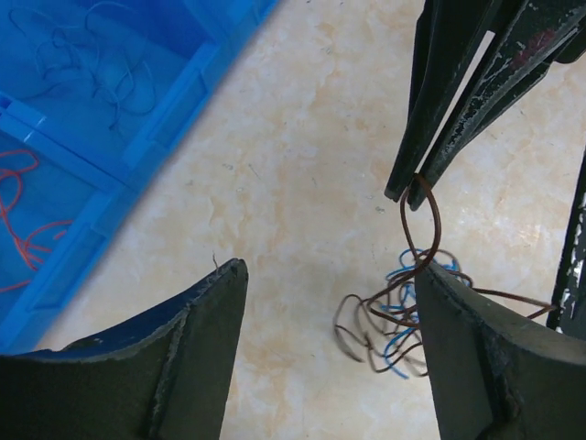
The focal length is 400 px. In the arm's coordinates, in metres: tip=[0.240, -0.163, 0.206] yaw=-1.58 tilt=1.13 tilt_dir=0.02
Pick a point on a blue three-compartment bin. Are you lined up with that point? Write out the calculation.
Blue three-compartment bin: pixel (76, 80)
Spot straight below the gripper: (345, 301)
Error right in the picture: about -0.262 m
Error up in the picture: about 0.211 m
Picture right, in the arm's axes = (cos(yaw), sin(yaw)) = (cos(-1.58), sin(-1.58)) = (-0.009, -1.000)
Picture up, in the arm's axes = (-sin(yaw), cos(yaw)) = (1.000, -0.009)
Move = error right * picture right + error up * picture up = -0.262 * (-0.009, -1.000) + 0.211 * (1.000, -0.009) = (0.213, 0.260) m
Target = tip + move = (0.240, -0.163) + (0.213, 0.260) = (0.453, 0.097) m
Length of the move = sqrt(0.213^2 + 0.260^2) = 0.336 m
Lined up (within 0.02 m)? 0.336 >= 0.02, so no
